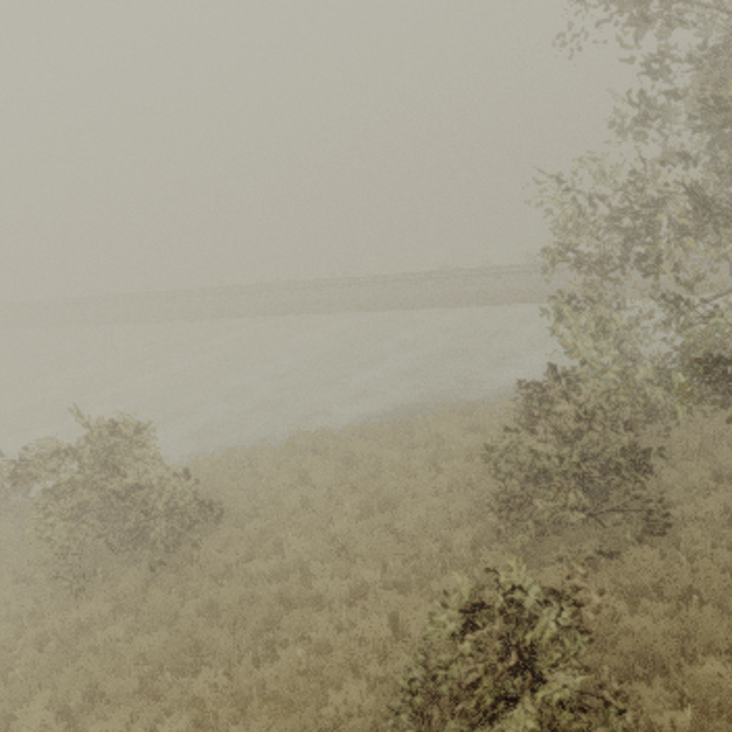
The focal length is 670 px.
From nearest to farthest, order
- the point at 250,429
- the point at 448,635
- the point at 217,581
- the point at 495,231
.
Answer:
the point at 448,635 → the point at 217,581 → the point at 250,429 → the point at 495,231

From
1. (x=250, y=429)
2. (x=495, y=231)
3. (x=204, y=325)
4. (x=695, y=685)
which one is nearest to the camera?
(x=695, y=685)

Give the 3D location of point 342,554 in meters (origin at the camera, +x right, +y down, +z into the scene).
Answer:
(-0.40, 3.33, 13.02)

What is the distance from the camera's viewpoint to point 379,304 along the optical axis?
3316 centimetres

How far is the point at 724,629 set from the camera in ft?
32.2

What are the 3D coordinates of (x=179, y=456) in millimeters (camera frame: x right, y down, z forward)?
(-5300, 2409, 20068)

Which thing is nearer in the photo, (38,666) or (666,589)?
(666,589)

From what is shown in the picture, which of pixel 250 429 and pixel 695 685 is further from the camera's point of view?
pixel 250 429

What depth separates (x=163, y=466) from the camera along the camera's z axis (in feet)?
43.9

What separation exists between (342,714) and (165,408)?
54.9 feet

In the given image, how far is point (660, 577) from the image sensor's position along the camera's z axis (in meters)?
11.3

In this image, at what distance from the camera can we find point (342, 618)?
11859 mm

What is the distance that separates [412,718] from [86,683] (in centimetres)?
530

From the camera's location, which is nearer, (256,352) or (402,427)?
(402,427)

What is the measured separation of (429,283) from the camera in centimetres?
3360

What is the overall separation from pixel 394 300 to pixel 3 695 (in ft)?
79.7

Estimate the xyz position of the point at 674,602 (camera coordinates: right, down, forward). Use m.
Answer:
(4.67, 3.44, 10.52)

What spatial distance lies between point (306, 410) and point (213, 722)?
12.1 m

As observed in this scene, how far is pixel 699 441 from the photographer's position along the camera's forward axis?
47.9 feet

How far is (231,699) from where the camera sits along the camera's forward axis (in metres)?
10.6

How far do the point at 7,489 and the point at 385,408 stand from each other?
1011cm

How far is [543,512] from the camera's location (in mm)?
11916

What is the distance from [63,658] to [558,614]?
8529 mm
